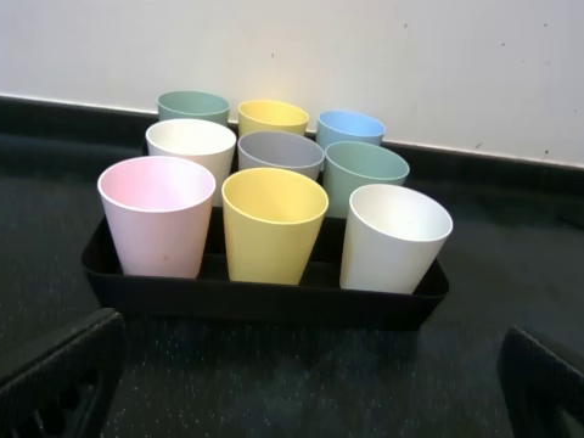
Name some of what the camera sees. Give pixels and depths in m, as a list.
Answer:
- black tray [264, 299]: 0.268 m

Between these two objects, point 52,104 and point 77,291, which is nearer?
point 77,291

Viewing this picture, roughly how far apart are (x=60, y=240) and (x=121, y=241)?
0.11m

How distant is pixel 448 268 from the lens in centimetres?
38.3

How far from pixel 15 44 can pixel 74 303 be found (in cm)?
32.5

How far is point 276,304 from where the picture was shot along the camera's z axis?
273 millimetres

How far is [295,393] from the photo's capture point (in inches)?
9.63

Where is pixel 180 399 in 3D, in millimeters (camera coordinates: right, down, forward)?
(-65, 106, 229)

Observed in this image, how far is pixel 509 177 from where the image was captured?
0.53 metres

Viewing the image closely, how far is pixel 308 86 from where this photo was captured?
463 millimetres

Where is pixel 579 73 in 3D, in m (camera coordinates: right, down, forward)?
(0.349, -0.177, 0.474)

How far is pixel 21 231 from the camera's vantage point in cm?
33.4

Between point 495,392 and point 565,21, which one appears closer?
point 495,392

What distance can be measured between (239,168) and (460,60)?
0.31 m

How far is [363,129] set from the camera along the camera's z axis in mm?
450

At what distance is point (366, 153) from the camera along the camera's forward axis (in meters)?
0.38

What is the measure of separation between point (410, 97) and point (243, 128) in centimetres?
21.3

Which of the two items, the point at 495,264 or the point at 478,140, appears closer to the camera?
the point at 495,264
